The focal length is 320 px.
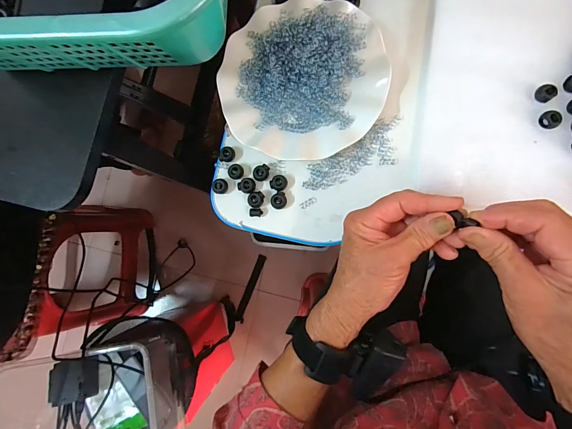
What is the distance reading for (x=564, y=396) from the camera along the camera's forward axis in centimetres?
24.1

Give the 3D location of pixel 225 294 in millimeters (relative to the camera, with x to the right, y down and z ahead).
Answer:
(-192, 251, 1018)

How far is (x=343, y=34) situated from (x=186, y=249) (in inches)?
34.20

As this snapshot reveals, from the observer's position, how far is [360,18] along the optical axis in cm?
33.8

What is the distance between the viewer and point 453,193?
330 mm

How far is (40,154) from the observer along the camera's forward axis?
0.924ft

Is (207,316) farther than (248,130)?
Yes

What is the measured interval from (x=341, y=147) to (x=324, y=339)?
189 millimetres

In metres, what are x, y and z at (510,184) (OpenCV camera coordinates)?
(0.228, -0.032, 0.325)

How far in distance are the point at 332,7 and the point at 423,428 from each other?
17.31 inches

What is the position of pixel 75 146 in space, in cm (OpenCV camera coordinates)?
(-19.1, -6.2, 28.1)

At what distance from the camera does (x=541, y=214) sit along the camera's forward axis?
217mm

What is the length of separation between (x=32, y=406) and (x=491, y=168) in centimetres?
90.4

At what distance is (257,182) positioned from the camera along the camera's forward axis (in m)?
0.360

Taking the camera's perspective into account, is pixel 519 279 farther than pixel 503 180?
No

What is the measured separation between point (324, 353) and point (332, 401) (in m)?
0.134

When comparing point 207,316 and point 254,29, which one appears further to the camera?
point 207,316

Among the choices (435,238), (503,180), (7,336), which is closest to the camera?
(435,238)

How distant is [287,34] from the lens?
33.7 cm

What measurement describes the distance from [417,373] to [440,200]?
258 mm

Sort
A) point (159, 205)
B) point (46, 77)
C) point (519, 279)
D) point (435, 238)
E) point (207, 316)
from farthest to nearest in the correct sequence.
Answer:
point (159, 205)
point (207, 316)
point (46, 77)
point (435, 238)
point (519, 279)

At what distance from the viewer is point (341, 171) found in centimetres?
35.0

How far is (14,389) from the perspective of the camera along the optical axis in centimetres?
60.4
